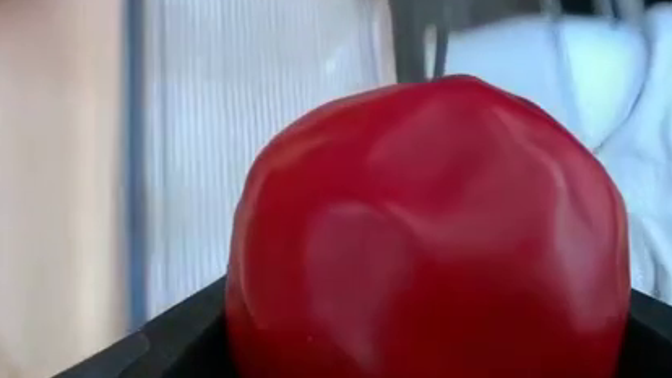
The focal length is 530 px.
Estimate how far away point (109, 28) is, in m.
0.217
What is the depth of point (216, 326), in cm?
7.7
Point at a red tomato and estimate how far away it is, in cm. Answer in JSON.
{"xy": [429, 287], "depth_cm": 6.7}
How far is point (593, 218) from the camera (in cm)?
7.0
